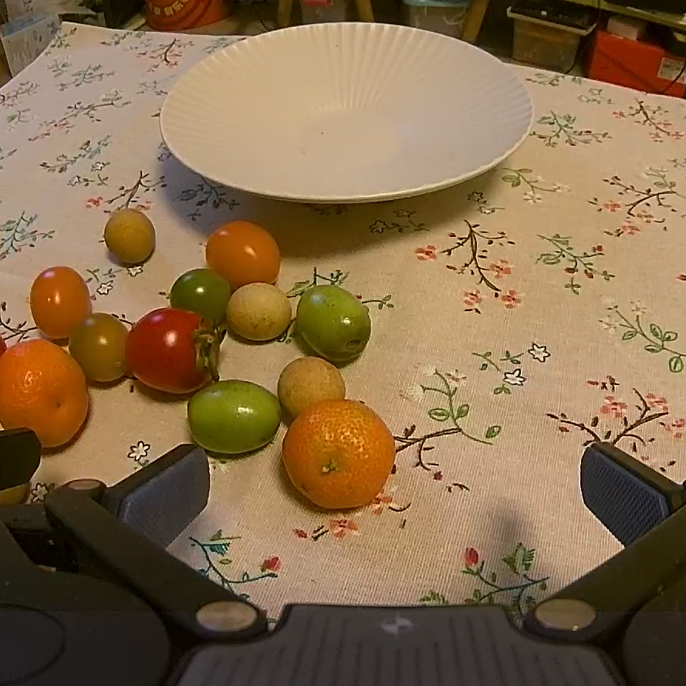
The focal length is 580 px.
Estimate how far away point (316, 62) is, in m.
0.364
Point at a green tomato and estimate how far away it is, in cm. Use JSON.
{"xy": [204, 293], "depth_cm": 23.6}
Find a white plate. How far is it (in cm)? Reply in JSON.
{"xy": [319, 112], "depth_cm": 35.3}
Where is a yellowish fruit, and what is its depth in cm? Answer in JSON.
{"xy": [311, 380], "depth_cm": 20.4}
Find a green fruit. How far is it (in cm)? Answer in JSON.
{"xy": [234, 418], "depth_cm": 19.6}
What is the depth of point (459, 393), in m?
0.224
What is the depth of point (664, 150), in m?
0.351
